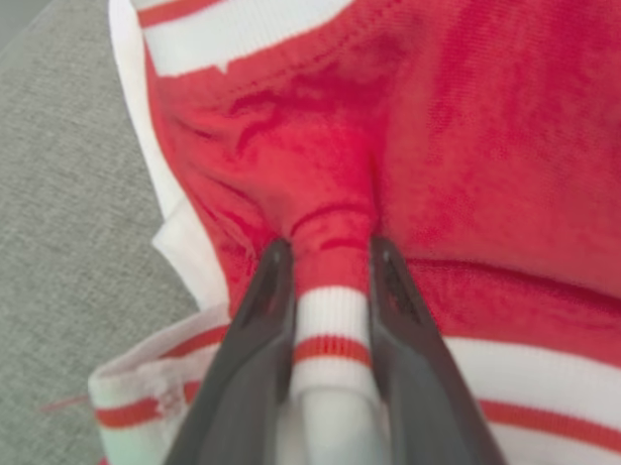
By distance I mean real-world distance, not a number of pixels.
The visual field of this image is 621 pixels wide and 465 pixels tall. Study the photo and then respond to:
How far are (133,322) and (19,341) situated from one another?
0.03 meters

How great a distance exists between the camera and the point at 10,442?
11.0cm

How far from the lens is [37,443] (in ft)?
0.36

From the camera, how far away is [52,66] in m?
0.16

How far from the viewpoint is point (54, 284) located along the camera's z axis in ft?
0.41

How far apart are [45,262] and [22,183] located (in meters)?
0.03

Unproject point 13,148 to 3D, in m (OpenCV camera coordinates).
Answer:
(-0.087, -0.025, 0.148)

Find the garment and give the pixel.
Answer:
[559,123]

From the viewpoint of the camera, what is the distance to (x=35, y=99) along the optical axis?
0.16 m

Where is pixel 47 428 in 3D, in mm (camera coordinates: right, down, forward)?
(-56, 42, 110)

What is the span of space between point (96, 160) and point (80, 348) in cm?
5.1

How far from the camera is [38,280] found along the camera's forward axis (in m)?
0.12

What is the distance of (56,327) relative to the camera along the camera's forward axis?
11.9cm

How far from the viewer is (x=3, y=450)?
110 millimetres
